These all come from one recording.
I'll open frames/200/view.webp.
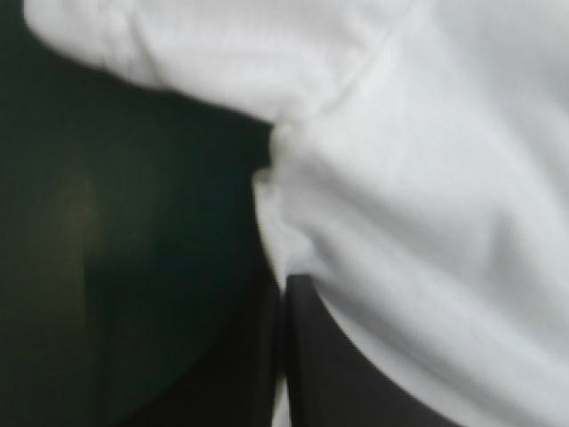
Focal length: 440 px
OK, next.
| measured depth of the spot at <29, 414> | 5.3 in |
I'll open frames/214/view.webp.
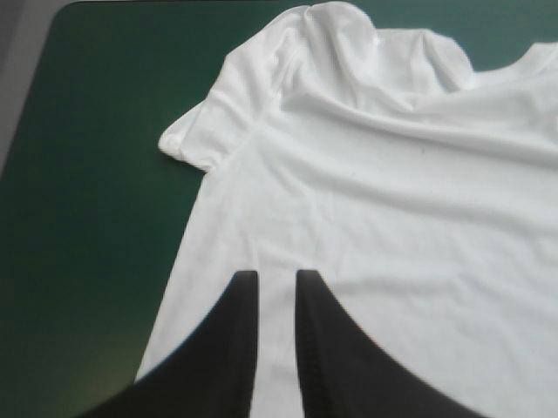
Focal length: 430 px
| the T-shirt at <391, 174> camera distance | 16.9 in |
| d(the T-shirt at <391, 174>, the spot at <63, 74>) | 15.2 in |
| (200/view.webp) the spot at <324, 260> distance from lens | 4.9 in |
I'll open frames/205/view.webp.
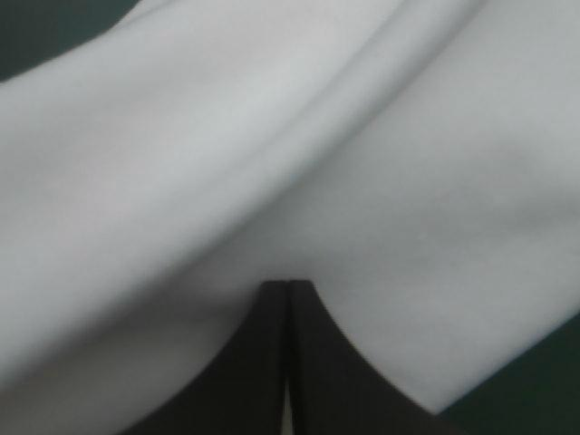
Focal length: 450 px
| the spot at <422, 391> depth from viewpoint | 5.3 in |
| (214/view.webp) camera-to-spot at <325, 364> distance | 2.9 in |
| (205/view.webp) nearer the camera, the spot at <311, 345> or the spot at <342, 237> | The spot at <311, 345> |
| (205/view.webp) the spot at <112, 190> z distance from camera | 4.5 in |
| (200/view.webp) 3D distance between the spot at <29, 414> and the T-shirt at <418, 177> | 5.3 in |
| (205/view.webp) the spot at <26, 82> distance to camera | 4.5 in |
